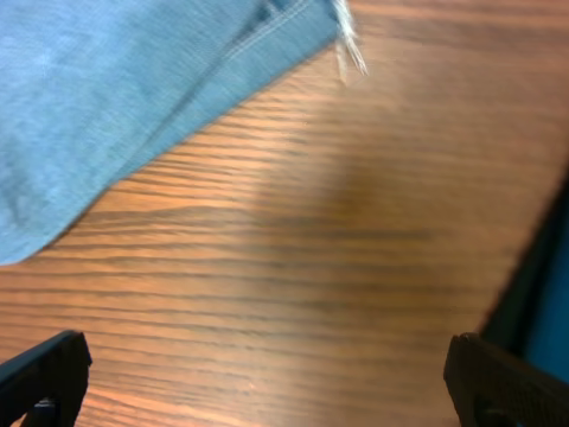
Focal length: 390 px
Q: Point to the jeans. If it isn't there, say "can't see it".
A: (70,107)
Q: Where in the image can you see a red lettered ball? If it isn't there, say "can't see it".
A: can't see it
